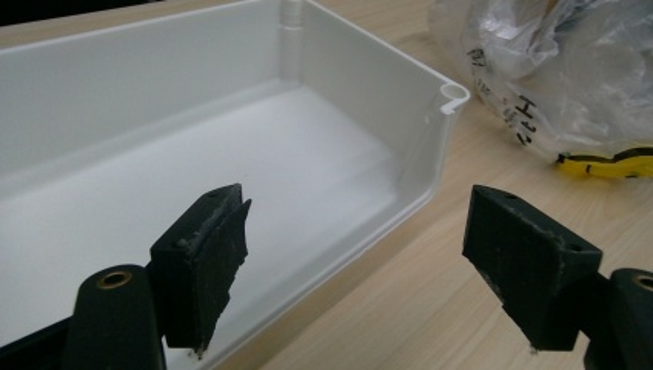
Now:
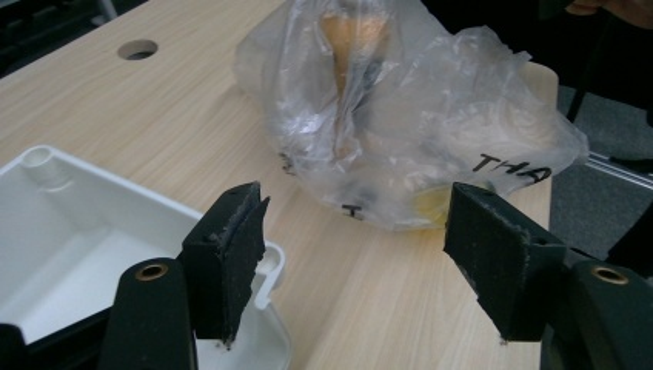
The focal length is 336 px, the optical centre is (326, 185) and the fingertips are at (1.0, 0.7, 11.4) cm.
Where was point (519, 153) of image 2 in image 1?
out of view
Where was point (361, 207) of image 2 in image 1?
[531, 123]
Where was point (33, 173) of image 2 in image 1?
[285, 7]
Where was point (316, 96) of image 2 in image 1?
[522, 9]
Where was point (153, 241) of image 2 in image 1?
[337, 104]
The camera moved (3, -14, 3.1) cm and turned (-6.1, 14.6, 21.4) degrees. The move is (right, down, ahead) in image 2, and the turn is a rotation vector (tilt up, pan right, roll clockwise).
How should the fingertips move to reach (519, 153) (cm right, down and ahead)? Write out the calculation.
Match in image 1: out of view, so can't triangulate
Depth by eye ~ 30.1 cm
Right of the camera ~ 17.5 cm
Down from the camera ~ -2.9 cm
Offset = (right, down, depth) - fingertips = (17.5, -2.9, 30.1) - (1.0, 0.7, 11.4) = (16.5, -3.6, 18.7) cm
Would the fingertips close on that exact spot? no
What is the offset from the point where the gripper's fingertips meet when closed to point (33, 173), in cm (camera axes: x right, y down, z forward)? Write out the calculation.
Match in image 1: (285, 7)
Lens distortion: small
Corrected for the turn = (285, 7) rotated by (6.1, -14.6, -21.4) degrees = (107, -12)
Disparity in y = -12 - 173 = -185 px
Pixels from centre = -12 - 185 = -197 px
Depth = (focal length * move down - pixels from centre * move ahead) / disparity = (336 * (-14) - (-197) * 3.1) / (-185) = (-4704 - (-610.7)) / (-185) = -4093.3 / (-185) = 22.1 cm
Right of the camera ~ -19.6 cm
Down from the camera ~ -0.8 cm
Offset = (right, down, depth) - fingertips = (-19.6, -0.8, 22.1) - (1.0, 0.7, 11.4) = (-20.6, -1.5, 10.7) cm
Would the fingertips close on that exact spot? no
